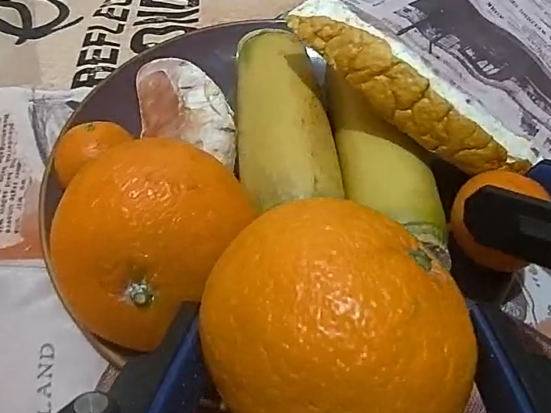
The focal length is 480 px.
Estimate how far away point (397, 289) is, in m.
0.09
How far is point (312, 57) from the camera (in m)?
0.22
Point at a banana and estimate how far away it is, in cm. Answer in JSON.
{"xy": [286, 153], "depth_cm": 16.4}
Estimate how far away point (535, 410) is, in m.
0.07
